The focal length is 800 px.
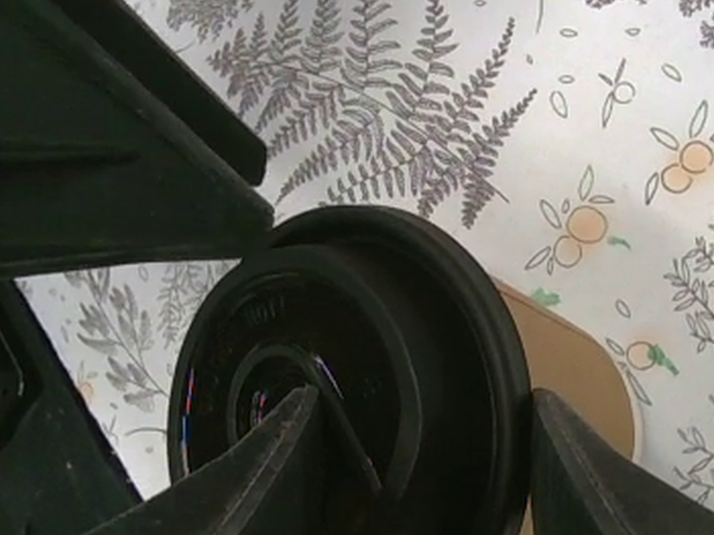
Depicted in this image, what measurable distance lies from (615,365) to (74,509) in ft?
0.822

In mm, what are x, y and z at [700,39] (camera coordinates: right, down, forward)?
(100, -67, 227)

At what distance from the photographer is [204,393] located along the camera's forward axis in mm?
167

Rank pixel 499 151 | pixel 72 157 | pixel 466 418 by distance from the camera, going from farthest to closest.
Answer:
pixel 499 151, pixel 72 157, pixel 466 418

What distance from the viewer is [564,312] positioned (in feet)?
0.775

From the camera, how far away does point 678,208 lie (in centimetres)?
22.1

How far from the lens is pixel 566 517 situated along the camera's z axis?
9.6cm

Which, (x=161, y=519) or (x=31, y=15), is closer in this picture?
(x=161, y=519)

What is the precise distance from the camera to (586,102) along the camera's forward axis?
0.245m

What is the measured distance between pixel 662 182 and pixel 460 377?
12.3 cm

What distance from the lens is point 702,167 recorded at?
0.720ft

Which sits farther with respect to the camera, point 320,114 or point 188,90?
point 320,114

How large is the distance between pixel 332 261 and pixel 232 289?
26 millimetres

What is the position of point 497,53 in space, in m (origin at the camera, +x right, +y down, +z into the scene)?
(0.047, -0.071, 0.268)

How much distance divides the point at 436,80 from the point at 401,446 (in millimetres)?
180

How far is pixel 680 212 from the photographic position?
0.221 meters

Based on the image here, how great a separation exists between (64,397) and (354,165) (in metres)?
0.182

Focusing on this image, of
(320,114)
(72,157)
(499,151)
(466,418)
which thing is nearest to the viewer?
(466,418)

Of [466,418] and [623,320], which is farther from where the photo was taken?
[623,320]

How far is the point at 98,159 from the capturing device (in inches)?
6.61

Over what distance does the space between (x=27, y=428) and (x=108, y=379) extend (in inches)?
2.48

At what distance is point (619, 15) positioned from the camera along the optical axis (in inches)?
9.60

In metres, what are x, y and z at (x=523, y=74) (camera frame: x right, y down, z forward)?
(0.055, -0.063, 0.260)
